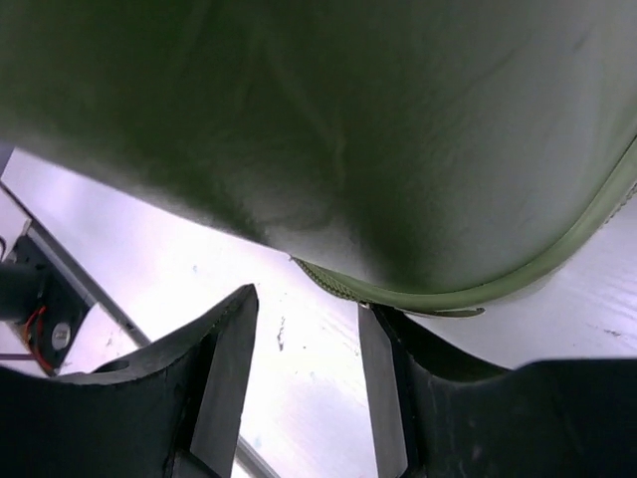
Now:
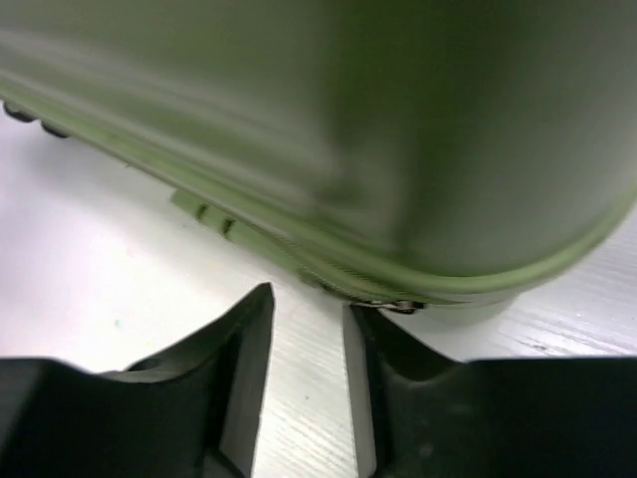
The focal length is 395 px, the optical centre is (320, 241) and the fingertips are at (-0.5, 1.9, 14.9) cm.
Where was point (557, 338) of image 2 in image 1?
[635, 324]
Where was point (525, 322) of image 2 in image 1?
[591, 300]
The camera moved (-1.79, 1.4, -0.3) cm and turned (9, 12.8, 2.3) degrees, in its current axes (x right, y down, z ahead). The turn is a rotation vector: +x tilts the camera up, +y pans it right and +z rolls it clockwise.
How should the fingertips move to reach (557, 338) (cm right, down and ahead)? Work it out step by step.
Match in image 1: (635, 324)
Lens distortion: small
Without the rotation = (635, 324) rotated by (-9, -12.8, -2.3) degrees = (523, 365)
Shift in x = 523 - 557 = -34 px
Pixels from centre = 523 - 320 = 203 px
Depth = (focal length * move right - pixels from centre * move ahead) / shift = (395 * (-1.79) - 203 * (-0.3)) / (-34) = (-707.05 - (-60.9)) / (-34) = -646.15 / (-34) = 19.0 cm
Right of the camera ≈ 11.6 cm
Down from the camera ≈ 4.7 cm
From the fingertips = (right, down, depth) - fingertips = (11.6, 4.7, 19.0) - (-0.5, 1.9, 14.9) = (12.1, 2.8, 4.1) cm
Between the fingers? no
